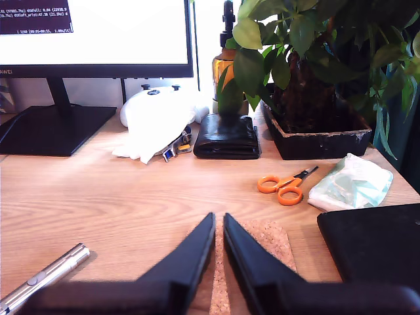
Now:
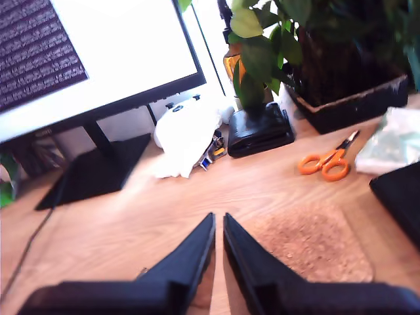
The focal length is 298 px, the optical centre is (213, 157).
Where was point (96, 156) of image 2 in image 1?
[50, 113]
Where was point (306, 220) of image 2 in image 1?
[254, 235]
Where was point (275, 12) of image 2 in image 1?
[277, 34]
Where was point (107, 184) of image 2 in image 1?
[56, 146]
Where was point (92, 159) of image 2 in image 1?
[45, 115]
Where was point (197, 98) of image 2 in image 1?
[176, 88]
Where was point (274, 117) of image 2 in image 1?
[246, 130]
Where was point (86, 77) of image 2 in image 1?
[70, 31]
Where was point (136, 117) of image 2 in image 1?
[105, 86]
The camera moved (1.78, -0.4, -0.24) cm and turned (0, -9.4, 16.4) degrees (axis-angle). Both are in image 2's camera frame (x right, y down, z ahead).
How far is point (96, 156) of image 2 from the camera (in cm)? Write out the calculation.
Match in image 1: (50, 113)
Lens distortion: small
Without the rotation = (50, 113) rotated by (0, 9.4, -16.4) degrees = (103, 154)
Parallax in x = 103 − 96 = 7 px, too small to triangulate
Estimated depth ≈ 63.1 cm
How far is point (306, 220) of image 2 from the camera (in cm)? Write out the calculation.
Match in image 1: (254, 235)
Lens distortion: small
Without the rotation = (254, 235) rotated by (0, 9.4, -16.4) degrees = (326, 216)
Parallax in x = 326 − 306 = 20 px
Pixels from centre = 326 − 213 = 113 px
Depth = (focal length × move right − pixels from centre × move ahead) / parallax = (298 × 1.78 − 113 × (-0.24)) / 20 = (530.44 − (-27.12)) / 20 = 557.56 / 20 = 27.9 cm
